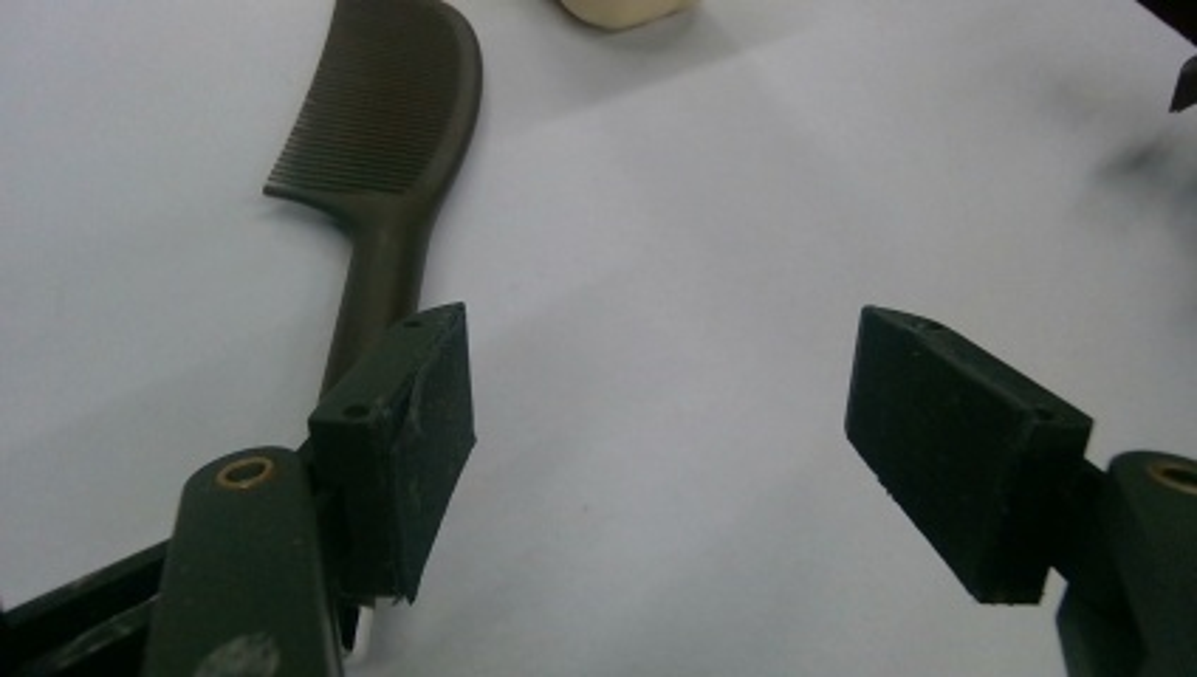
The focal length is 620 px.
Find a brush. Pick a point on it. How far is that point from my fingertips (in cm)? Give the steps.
Where the fingertips would meet: at (653, 349), depth ≈ 11.2 cm
Brush: at (368, 165), depth ≈ 17.6 cm
Ahead = object depth - fingertip depth = 17.6 - 11.2 = 6.4 cm
Right of the fingertips ≈ -7.6 cm
Down from the fingertips ≈ -5.2 cm
Distance = √(ahead² + right² + down²) = √(6.4² + (-7.6)² + (-5.2)²) = 11.2 cm
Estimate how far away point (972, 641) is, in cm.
17.5
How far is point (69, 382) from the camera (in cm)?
13.5
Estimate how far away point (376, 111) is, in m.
0.19
